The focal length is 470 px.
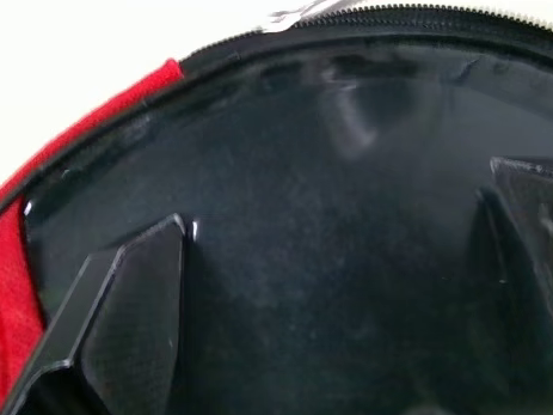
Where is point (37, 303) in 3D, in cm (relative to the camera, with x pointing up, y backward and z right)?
(-1.9, -9.5, -4.8)

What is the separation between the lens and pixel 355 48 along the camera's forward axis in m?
0.108

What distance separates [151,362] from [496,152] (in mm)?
80

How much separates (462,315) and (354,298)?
0.021m

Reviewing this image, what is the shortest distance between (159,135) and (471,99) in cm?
7.1

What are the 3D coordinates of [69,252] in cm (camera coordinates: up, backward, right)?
(-1.0, -10.2, -4.5)

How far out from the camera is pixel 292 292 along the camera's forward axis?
0.097 m

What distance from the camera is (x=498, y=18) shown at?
107mm

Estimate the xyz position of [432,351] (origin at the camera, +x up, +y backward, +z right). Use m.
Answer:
(-0.027, -0.089, 0.029)

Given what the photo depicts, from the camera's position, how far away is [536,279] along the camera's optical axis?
0.085m

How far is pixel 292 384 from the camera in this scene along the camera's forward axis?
0.090 m

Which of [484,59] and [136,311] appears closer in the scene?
[136,311]

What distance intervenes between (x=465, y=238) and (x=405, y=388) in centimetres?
3.2

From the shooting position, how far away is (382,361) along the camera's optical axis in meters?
0.090

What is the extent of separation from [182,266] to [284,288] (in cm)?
2.2

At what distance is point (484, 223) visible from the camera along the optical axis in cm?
9.7

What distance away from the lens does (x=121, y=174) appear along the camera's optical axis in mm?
107

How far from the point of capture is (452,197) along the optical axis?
99mm

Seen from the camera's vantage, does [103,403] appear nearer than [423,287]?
Yes

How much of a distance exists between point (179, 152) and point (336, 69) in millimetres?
41

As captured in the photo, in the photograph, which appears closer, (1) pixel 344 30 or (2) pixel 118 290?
(2) pixel 118 290
